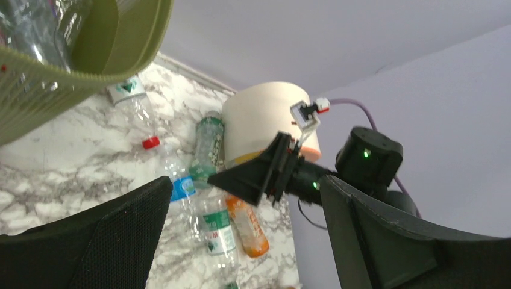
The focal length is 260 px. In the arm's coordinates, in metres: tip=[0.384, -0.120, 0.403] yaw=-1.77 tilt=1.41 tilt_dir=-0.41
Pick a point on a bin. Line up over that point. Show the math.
Bin: at (123, 36)
Spot straight below the gripper: (27, 233)
Gap right in the image ~ -0.028 m (measured parallel to the ground, though from here the point appears right of the landing spot)
Gap up in the image ~ 0.197 m
Image right, in the arm's axes = (cos(yaw), sin(yaw)) = (cos(-1.77), sin(-1.77)) = (-0.198, -0.980)
Image up, in the arm's axes = (-sin(yaw), cos(yaw)) = (0.980, -0.198)
Move = gap right * image right + gap up * image up = -0.028 * (-0.198, -0.980) + 0.197 * (0.980, -0.198) = (0.199, -0.012) m
Target = tip + move = (0.384, -0.120) + (0.199, -0.012) = (0.583, -0.132) m
Length of the move = sqrt(0.199**2 + (-0.012)**2) = 0.199 m
Lined up already (within 0.02 m)? 0.199 >= 0.02, so no
